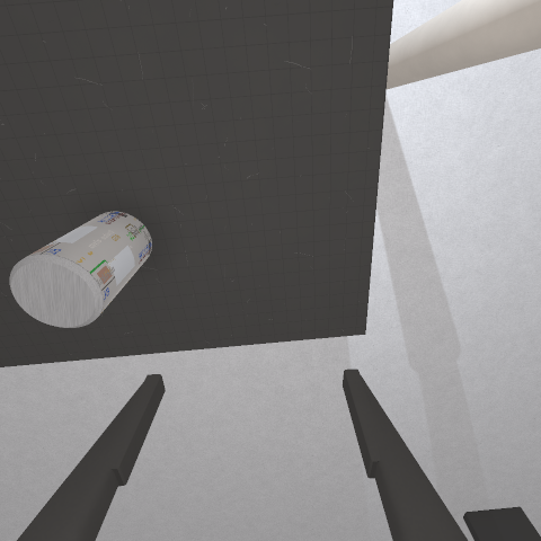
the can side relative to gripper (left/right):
left
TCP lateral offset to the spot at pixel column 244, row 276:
2.8 centimeters left
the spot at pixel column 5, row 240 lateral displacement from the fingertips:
29.0 centimeters left
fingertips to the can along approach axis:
10.8 centimeters
